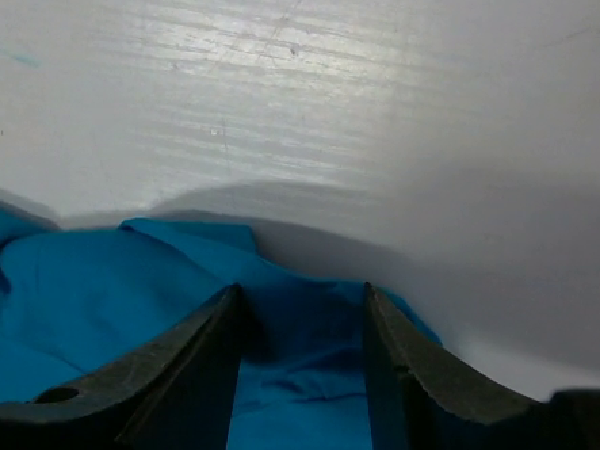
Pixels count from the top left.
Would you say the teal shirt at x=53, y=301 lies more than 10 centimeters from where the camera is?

yes

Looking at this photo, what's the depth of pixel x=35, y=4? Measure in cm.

about 17.9 centimeters

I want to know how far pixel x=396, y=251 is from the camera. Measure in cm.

about 15.9 centimeters

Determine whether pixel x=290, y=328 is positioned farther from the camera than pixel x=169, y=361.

yes

